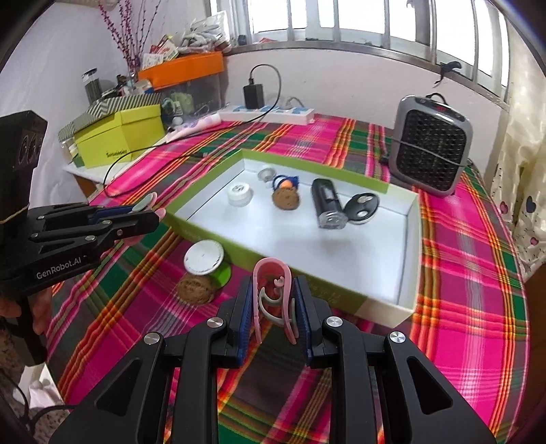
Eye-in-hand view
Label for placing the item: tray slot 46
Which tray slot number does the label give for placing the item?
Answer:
The label gives tray slot 46.
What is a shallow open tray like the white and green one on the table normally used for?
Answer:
It is normally used for holding and organising small items.
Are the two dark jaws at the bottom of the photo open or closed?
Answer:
The jaws are open, with a gap between them.
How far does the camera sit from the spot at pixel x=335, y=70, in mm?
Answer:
446 mm
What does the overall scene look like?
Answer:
A table with a colourful striped and plaid cloth holds a shallow white and green tray with several small objects inside. Dark gripper jaws reach in from the bottom edge near a pinkish-orange item, and a dark mechanical device held by a hand is at the left. Windows, a dark grey speaker-like box and a yellow-green box are around the table.
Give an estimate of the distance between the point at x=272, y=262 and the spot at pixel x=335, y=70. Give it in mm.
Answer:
596 mm
